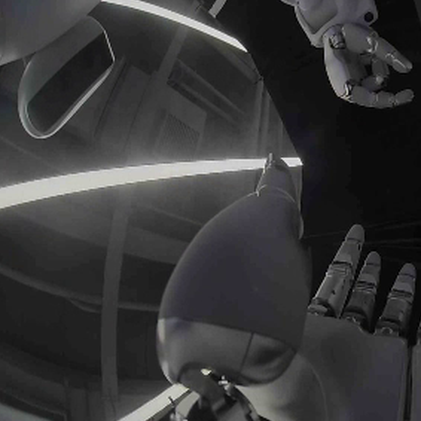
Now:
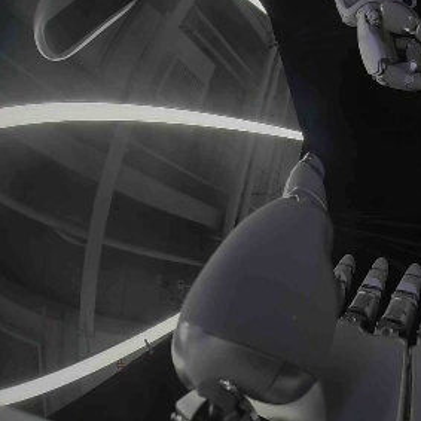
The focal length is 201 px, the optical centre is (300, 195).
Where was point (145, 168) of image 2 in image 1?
[151, 226]
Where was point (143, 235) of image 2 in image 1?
[158, 292]
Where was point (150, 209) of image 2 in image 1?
[162, 265]
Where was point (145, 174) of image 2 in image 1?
[152, 232]
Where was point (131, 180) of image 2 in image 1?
[139, 240]
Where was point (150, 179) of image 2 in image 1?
[158, 236]
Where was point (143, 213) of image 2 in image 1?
[155, 270]
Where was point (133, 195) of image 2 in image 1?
[143, 255]
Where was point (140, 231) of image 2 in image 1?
[154, 288]
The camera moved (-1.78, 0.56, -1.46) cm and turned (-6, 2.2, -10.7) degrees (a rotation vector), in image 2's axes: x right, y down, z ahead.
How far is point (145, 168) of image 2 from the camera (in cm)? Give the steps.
Match in image 1: (151, 226)
Lens distortion: too large to triangulate
Estimated depth ≈ 196.7 cm
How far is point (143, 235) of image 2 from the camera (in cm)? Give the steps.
Match in image 1: (158, 292)
Lens distortion: too large to triangulate
Estimated depth ≈ 205.8 cm
